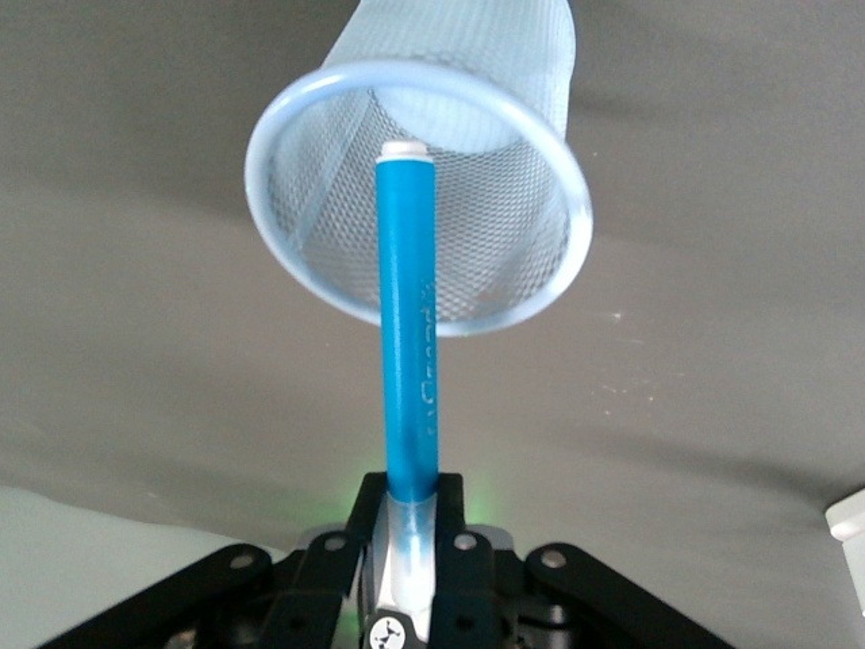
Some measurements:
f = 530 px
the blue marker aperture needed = 1.4 cm.
